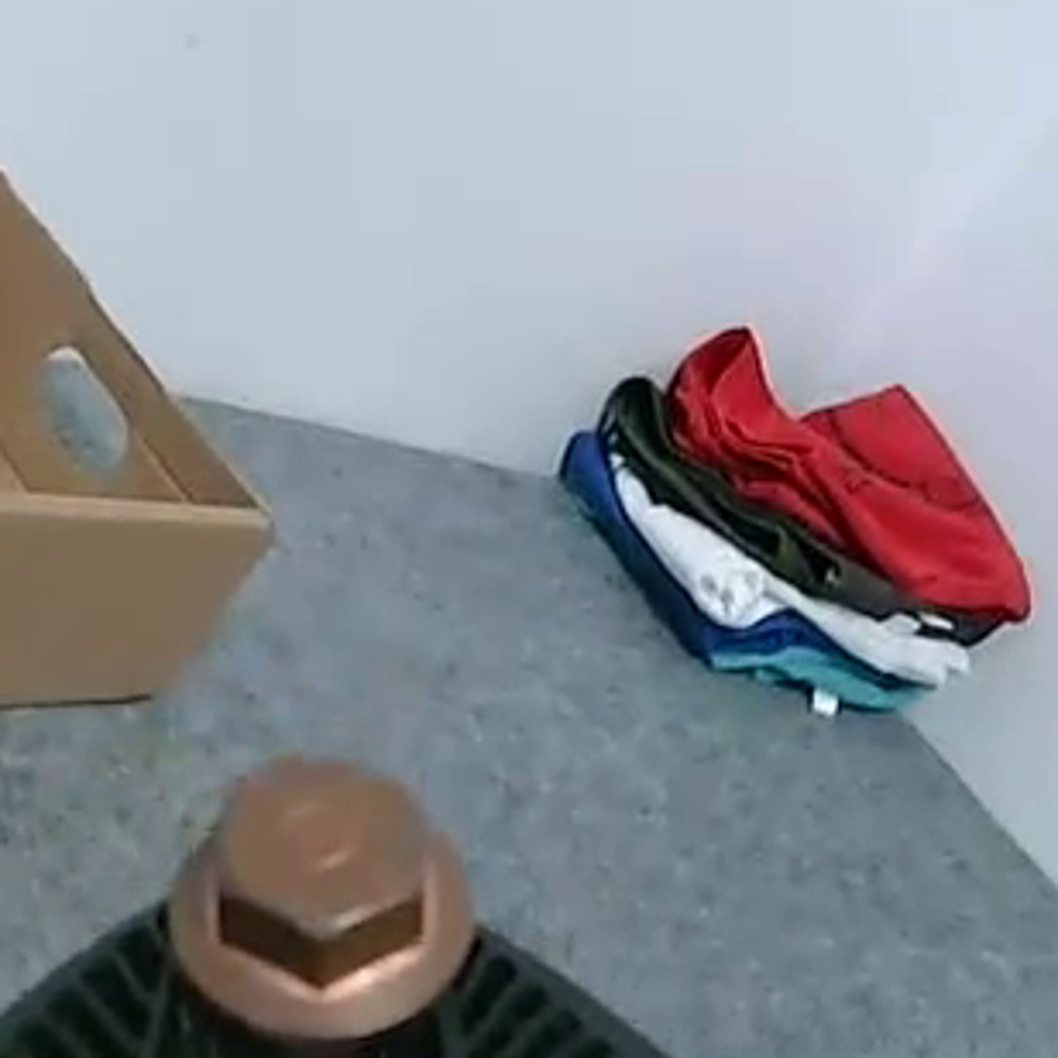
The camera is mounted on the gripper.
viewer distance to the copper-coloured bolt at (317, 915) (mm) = 110
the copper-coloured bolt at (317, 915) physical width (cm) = 2.1
